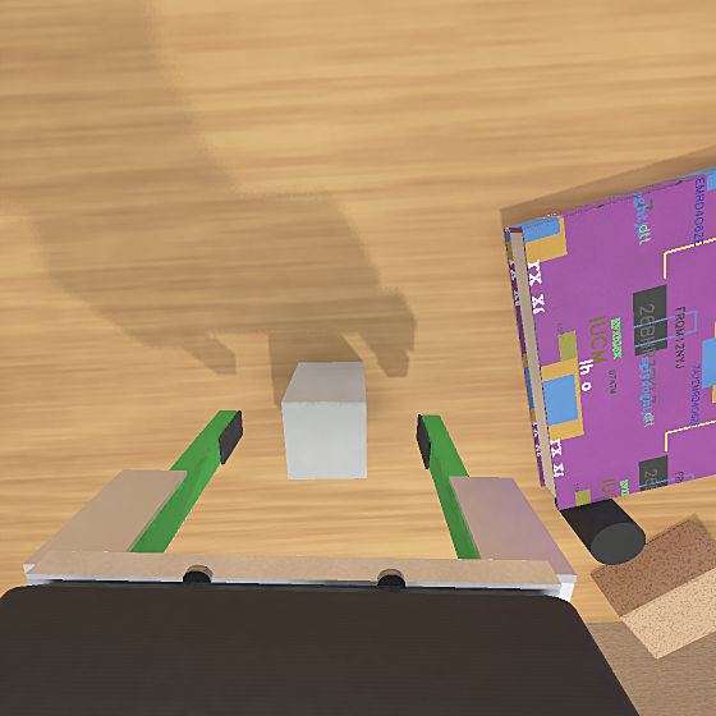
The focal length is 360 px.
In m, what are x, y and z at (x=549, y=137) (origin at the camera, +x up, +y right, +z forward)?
(0.088, 0.076, 0.144)

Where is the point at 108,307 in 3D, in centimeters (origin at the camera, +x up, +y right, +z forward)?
(2.3, -11.4, 16.4)

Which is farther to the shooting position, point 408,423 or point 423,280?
point 408,423

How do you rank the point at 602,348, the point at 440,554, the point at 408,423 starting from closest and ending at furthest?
the point at 602,348
the point at 408,423
the point at 440,554

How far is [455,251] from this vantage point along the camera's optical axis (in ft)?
0.52

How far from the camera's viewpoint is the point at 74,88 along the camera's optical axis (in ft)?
0.45

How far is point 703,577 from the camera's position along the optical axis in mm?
184

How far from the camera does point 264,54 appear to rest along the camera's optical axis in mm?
134

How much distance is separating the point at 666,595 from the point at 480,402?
0.14 metres

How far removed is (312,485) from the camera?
19.6 centimetres

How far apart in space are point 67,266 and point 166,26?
0.338 feet

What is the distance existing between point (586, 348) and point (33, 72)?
9.55 inches

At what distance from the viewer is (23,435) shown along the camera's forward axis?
0.18m

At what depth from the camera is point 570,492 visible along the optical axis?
17.7 centimetres

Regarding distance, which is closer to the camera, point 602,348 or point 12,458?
point 602,348

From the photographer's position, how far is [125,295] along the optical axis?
0.533ft

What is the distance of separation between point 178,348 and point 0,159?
9.9 cm
